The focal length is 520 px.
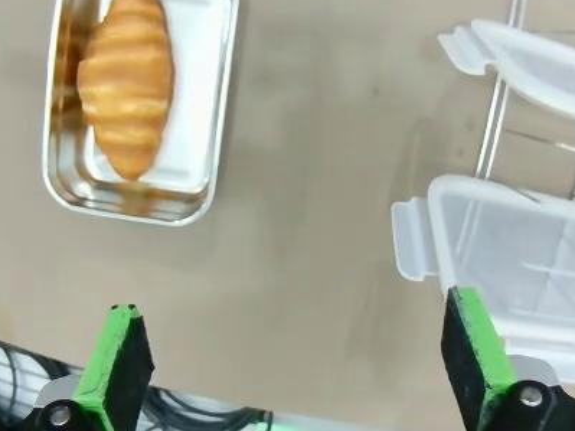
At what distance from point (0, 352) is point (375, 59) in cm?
59.3

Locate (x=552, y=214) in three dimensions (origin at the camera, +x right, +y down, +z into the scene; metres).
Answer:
(0.204, 0.001, 0.371)

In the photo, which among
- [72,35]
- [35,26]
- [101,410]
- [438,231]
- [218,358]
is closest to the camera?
[101,410]

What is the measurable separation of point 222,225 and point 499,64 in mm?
246

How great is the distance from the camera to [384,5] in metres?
0.364

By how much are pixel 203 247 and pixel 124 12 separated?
0.192 m

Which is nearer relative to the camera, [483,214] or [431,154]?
[483,214]

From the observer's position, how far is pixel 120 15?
1.120 ft

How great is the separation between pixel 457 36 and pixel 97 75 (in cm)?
24.3

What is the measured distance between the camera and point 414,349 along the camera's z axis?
1.441 feet

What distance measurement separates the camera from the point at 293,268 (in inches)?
16.61

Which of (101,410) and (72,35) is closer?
(101,410)

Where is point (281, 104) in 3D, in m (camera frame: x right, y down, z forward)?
(-0.004, -0.083, 0.387)

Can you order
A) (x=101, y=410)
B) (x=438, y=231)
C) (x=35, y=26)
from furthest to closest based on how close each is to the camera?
1. (x=35, y=26)
2. (x=438, y=231)
3. (x=101, y=410)

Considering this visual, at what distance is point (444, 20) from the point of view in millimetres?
365

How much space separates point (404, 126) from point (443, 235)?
0.366ft

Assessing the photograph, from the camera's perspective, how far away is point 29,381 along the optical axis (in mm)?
626

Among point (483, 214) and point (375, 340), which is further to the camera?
point (375, 340)

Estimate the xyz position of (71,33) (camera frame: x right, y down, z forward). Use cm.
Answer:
(-15.6, -12.9, 33.9)

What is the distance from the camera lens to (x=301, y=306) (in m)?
0.431

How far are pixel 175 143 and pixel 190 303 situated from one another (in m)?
0.135

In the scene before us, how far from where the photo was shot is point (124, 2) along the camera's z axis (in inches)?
13.45

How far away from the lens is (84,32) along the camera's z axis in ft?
1.169
